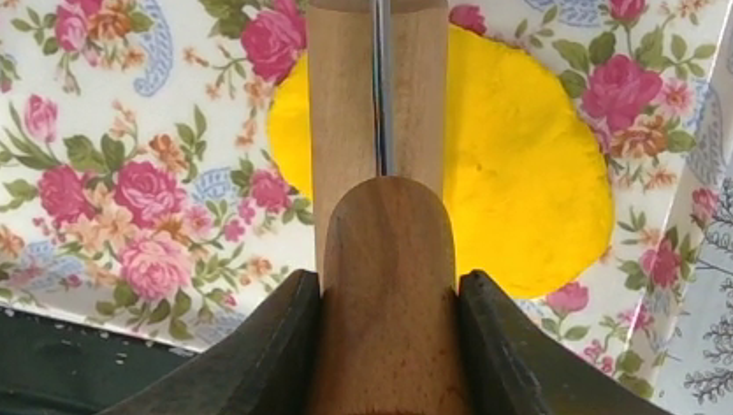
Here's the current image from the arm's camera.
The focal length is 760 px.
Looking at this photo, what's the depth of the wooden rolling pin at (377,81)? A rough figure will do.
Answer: 8 inches.
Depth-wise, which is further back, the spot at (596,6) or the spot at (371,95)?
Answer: The spot at (596,6).
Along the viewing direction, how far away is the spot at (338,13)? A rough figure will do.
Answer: 8 inches.
